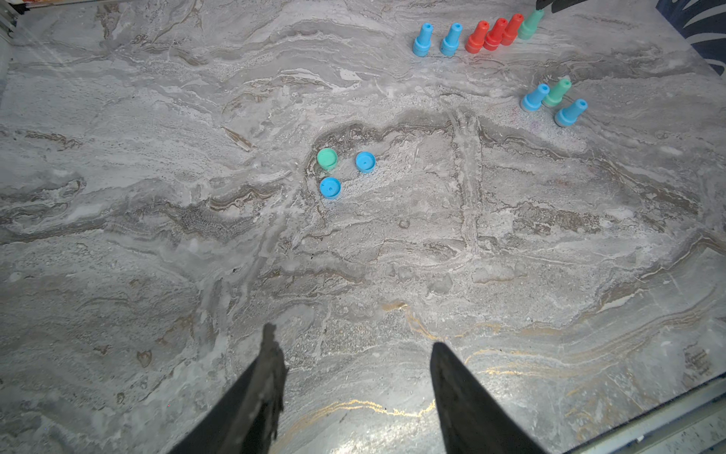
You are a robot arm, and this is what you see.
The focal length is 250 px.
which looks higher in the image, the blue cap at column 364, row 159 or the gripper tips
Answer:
The blue cap at column 364, row 159.
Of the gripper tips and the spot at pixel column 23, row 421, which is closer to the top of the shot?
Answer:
The gripper tips.
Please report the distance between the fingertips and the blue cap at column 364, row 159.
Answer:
270 mm.
